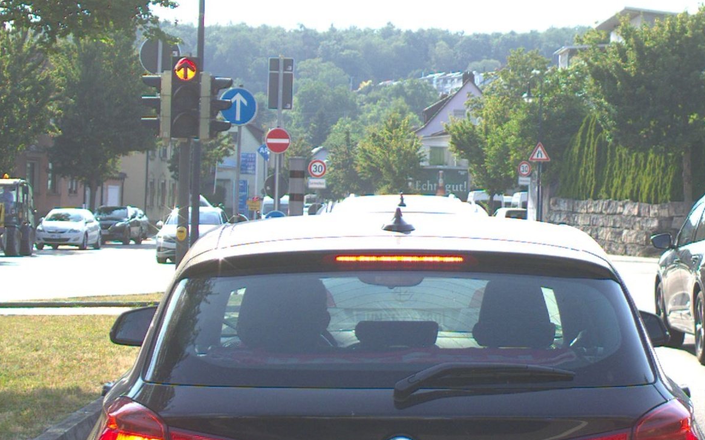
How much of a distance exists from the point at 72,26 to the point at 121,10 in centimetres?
97

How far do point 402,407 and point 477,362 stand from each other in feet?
0.84

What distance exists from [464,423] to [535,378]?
34 centimetres

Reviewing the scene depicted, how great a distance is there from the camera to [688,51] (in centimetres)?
6050

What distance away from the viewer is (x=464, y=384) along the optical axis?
494 cm

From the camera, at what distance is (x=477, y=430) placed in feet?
16.3

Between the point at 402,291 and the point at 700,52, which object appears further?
the point at 700,52

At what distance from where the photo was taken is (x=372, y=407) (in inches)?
193

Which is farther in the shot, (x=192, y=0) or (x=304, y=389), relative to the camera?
(x=192, y=0)

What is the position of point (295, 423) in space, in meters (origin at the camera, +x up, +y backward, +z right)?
(-0.48, -4.91, -0.13)

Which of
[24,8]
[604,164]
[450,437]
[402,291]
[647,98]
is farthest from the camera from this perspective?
[604,164]

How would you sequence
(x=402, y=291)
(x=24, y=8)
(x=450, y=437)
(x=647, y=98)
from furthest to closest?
(x=647, y=98) > (x=24, y=8) > (x=402, y=291) > (x=450, y=437)

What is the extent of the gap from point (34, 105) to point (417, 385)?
7436 cm

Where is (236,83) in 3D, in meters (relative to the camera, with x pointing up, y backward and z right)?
(1.89, -28.98, -1.61)

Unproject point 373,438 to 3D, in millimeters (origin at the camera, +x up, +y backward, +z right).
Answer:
(-509, -4855, 48)

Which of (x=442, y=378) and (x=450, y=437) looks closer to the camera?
(x=450, y=437)

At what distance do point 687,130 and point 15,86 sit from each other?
27.4 meters

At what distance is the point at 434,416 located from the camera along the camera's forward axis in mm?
4935

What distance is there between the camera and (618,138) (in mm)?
75927

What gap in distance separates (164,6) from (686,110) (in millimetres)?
45859

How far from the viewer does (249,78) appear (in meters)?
32.7

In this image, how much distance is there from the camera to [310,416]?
4903mm

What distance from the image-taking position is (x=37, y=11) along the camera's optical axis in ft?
58.7
